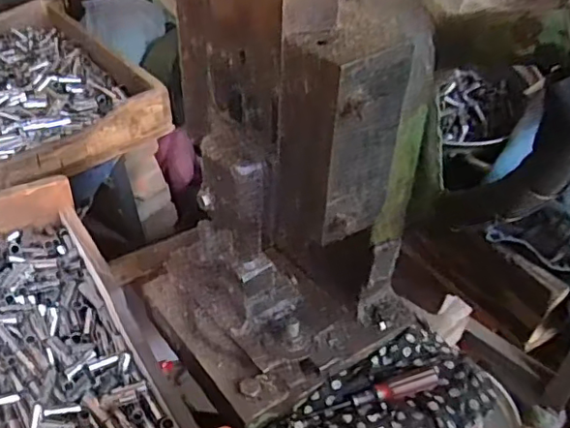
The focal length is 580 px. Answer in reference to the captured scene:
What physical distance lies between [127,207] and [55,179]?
0.283 meters

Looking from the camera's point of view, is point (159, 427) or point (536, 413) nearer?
point (159, 427)

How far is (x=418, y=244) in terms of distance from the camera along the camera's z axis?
2.367ft

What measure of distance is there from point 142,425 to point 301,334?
17.5 cm

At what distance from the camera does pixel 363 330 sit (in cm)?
60.5

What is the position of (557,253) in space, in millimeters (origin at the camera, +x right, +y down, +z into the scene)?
(252, 41, 605)

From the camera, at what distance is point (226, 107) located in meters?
0.476

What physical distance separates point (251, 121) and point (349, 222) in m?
0.108

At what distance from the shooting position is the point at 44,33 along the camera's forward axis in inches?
41.34

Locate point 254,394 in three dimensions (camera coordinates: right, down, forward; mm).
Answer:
(-33, 171, 536)

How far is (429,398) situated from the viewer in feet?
1.866

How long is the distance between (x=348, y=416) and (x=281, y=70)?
1.058 feet

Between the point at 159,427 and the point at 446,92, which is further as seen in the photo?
the point at 446,92

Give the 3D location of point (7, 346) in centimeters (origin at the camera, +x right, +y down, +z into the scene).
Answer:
(-29.4, 14.0, 56.1)

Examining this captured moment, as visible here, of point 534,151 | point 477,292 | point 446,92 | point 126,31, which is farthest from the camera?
point 126,31

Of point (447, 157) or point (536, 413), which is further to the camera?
point (536, 413)

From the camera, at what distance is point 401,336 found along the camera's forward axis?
612mm

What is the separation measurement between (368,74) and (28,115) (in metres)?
0.665

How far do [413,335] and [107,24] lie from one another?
86.0cm

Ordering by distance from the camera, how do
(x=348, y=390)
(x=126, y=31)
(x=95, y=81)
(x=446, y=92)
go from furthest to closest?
(x=126, y=31)
(x=95, y=81)
(x=446, y=92)
(x=348, y=390)

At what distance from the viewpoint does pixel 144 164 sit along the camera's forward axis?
1063mm

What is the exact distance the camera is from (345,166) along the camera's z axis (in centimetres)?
40.8

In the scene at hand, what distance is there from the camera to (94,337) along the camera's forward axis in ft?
1.922
